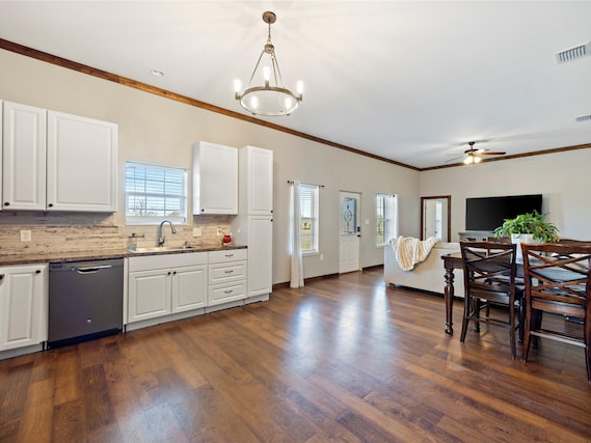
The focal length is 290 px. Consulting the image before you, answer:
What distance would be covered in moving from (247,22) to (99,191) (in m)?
2.31

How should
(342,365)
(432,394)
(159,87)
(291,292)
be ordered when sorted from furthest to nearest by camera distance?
(291,292) → (159,87) → (342,365) → (432,394)

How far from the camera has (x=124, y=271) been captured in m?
3.12

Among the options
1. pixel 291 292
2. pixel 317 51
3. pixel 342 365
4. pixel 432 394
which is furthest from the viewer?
pixel 291 292

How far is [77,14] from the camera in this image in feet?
8.34

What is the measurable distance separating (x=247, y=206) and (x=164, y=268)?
141 centimetres

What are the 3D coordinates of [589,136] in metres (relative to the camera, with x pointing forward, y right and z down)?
(5.58, 5.85, -1.69)

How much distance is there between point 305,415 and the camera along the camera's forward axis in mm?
1839

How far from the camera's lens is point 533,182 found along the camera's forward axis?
6.84 metres

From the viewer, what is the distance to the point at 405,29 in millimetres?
2601

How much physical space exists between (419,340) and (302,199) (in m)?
3.58

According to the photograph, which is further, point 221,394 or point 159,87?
point 159,87

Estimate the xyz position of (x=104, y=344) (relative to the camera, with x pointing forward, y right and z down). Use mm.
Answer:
(2870, -1870, 1213)

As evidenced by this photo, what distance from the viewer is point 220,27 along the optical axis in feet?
8.72

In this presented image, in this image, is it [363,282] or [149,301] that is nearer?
[149,301]

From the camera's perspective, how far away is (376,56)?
3.03 metres

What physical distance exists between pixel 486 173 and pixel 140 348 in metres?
8.56

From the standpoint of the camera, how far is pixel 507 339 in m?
2.91

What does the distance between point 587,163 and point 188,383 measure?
28.0 feet

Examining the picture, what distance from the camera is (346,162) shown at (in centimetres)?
659

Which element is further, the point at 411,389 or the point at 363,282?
the point at 363,282

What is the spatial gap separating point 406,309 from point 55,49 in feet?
16.7

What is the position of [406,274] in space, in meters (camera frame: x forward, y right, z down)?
(4.89, 1.91, 0.91)
